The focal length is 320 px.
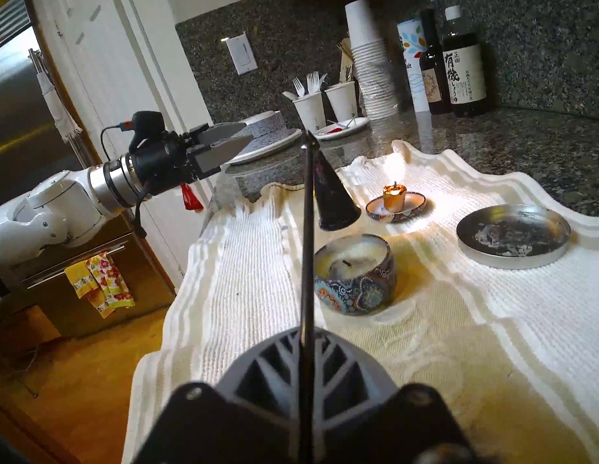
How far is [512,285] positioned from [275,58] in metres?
1.044

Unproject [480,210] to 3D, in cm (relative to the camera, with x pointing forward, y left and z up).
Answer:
(26.1, -15.6, 2.0)

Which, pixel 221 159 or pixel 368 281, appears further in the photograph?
pixel 221 159

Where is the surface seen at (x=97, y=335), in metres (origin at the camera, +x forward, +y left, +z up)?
(2.014, 1.394, -0.704)

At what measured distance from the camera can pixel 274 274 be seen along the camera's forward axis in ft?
0.974

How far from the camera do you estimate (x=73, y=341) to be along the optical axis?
2.050 metres

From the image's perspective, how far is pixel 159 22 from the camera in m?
0.975

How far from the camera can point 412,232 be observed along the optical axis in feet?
0.897

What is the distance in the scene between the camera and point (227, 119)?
1.069m

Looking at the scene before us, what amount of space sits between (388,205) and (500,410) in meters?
0.225

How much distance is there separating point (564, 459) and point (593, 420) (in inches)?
0.94

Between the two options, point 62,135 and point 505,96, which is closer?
point 505,96

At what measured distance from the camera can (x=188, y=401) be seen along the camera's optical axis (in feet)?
0.234

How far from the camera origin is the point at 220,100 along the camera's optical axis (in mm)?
1042

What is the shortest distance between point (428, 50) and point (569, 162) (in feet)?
1.501

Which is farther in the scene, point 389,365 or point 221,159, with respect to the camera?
point 221,159

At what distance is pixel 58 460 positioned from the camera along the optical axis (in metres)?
0.993
